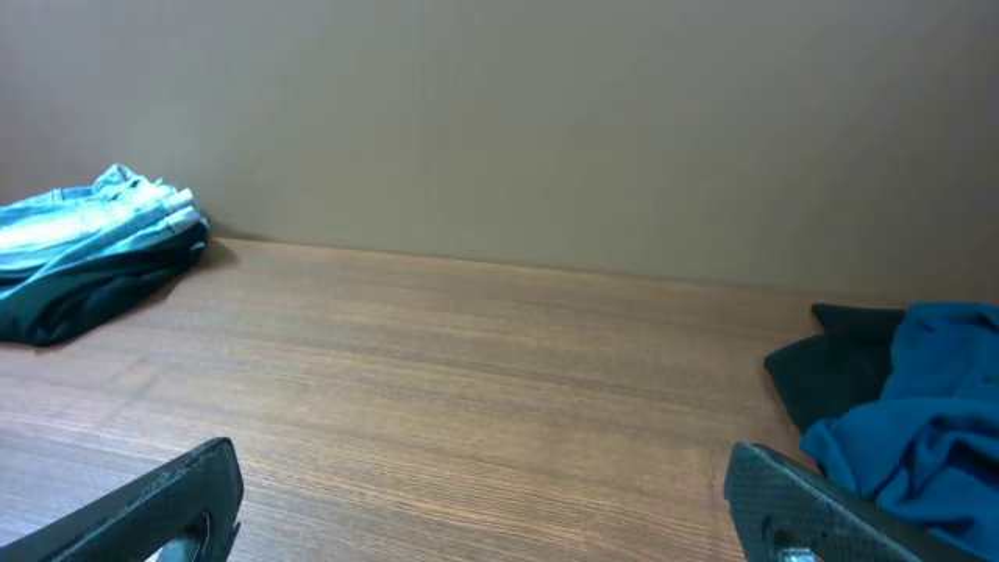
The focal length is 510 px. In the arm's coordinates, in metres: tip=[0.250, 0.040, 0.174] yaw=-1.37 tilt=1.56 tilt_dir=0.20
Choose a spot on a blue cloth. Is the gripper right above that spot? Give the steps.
Blue cloth: at (907, 451)
Spot straight below the gripper: below the picture
Offset right in the picture ≈ 0.224 m
Offset up in the picture ≈ 0.138 m
Picture right, in the arm's axes = (cos(yaw), sin(yaw)) = (cos(-1.37), sin(-1.37)) = (0.199, -0.980)
Picture up, in the arm's axes = (-sin(yaw), cos(yaw)) = (0.980, 0.199)
Move = offset right × picture right + offset up × picture up = 0.224 × (0.199, -0.980) + 0.138 × (0.980, 0.199) = (0.180, -0.192) m
Goal = tip + move = (0.250, 0.040) + (0.180, -0.192) = (0.430, -0.152) m
Length of the move = √(0.180² + (-0.192)²) = 0.263 m
Lined up (within 0.02 m)? 0.263 ≥ 0.02, so no
